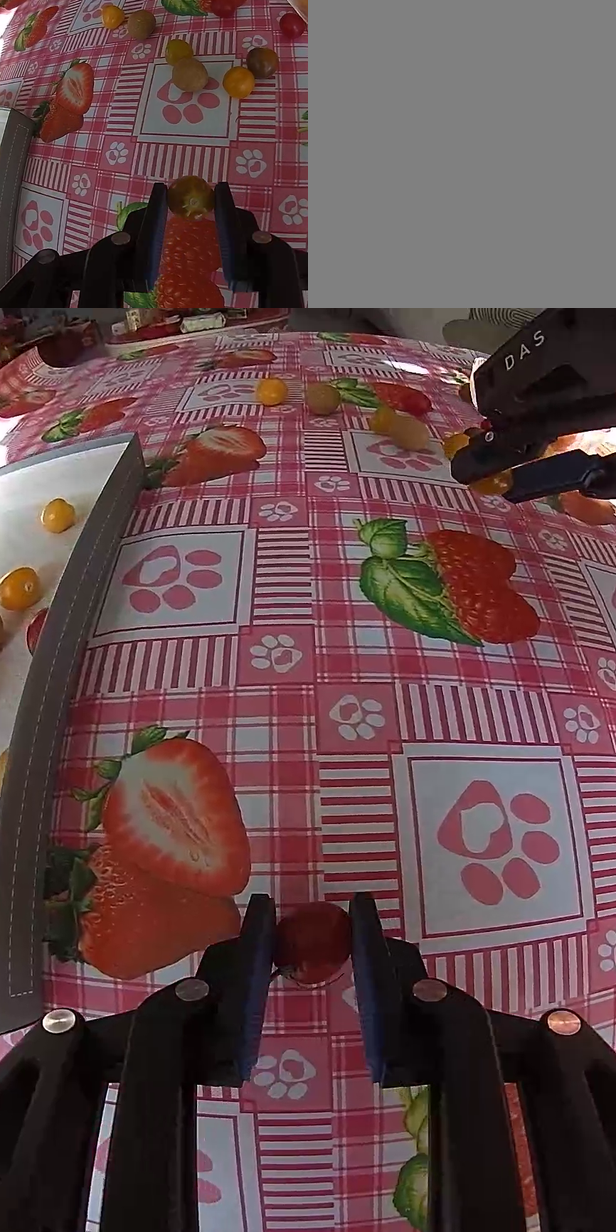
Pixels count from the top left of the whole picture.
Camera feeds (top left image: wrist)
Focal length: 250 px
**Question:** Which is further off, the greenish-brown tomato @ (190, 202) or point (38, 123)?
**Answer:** Point (38, 123)

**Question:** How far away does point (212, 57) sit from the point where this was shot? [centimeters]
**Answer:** 17.7 cm

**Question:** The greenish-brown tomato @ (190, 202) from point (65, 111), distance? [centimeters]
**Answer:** 16.0 cm

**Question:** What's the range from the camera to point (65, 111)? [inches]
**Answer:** 8.7 in

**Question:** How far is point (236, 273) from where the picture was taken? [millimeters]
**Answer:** 64 mm

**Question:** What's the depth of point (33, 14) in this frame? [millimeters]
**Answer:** 324 mm

